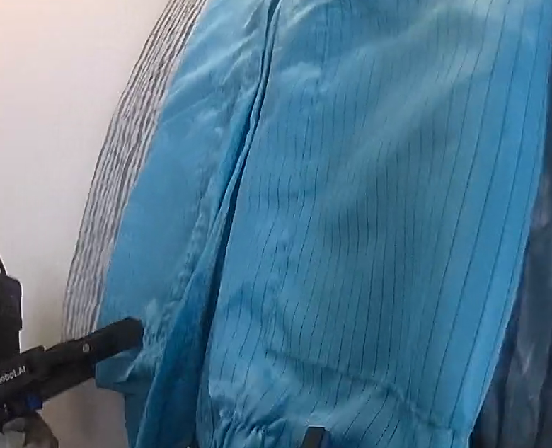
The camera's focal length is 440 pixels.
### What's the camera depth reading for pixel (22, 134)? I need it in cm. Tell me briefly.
Around 61.6 centimeters.

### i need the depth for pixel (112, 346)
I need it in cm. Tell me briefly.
Approximately 26.0 centimeters.

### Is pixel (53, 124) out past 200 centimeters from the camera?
No.

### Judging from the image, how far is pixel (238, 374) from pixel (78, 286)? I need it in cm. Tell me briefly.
Close to 43.9 centimeters.

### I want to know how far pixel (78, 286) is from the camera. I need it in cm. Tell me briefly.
Its depth is about 53.2 centimeters.

